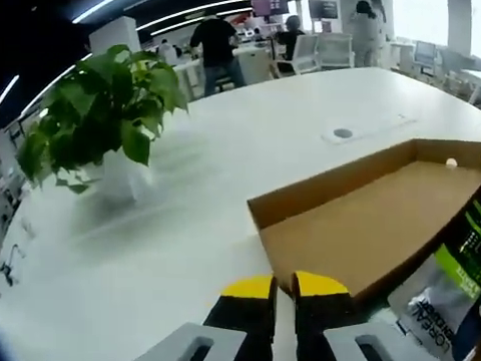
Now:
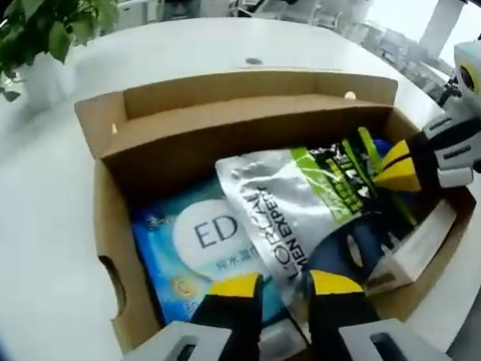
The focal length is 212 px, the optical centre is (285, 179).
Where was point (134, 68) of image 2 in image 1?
[220, 156]
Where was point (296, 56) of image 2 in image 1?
[371, 114]
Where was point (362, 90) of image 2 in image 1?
[459, 154]
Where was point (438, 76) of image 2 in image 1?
out of view
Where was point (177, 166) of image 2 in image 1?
[366, 293]
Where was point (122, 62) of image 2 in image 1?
[200, 148]
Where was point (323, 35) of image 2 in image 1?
[376, 77]
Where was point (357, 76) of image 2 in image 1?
[452, 141]
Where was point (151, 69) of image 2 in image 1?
[241, 156]
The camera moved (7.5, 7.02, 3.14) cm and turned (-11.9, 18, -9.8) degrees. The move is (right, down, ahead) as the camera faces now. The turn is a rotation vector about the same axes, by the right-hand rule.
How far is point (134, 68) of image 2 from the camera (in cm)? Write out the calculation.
Same point in image 1: (220, 156)
Lens distortion: too large to triangulate
Depth ≈ 31.8 cm
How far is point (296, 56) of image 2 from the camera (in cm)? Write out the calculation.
Same point in image 1: (371, 114)
Lens distortion: too large to triangulate
Depth ≈ 49.3 cm
